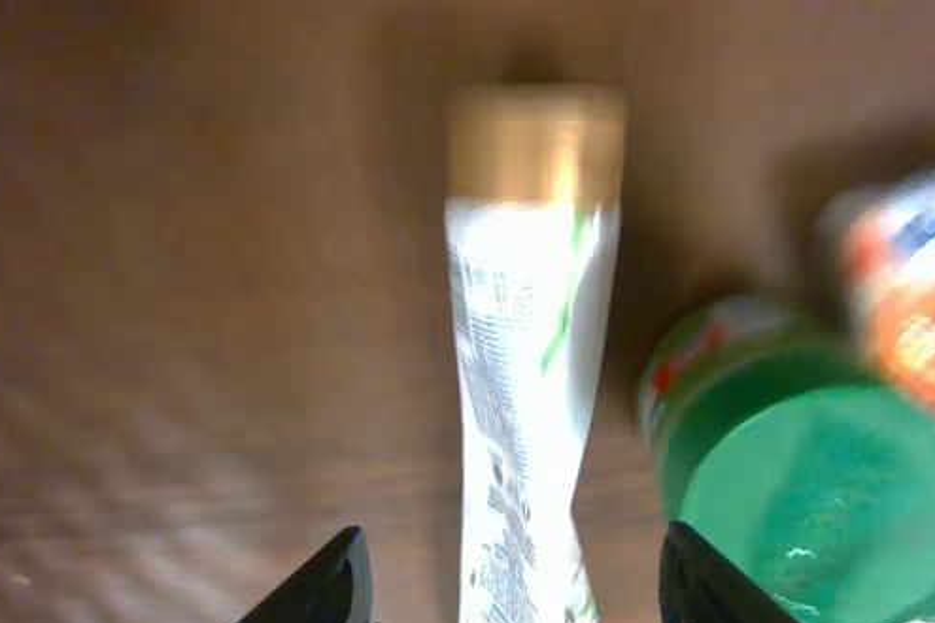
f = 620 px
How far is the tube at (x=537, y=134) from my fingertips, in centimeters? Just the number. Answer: 10.1
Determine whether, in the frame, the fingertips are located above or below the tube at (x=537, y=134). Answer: below
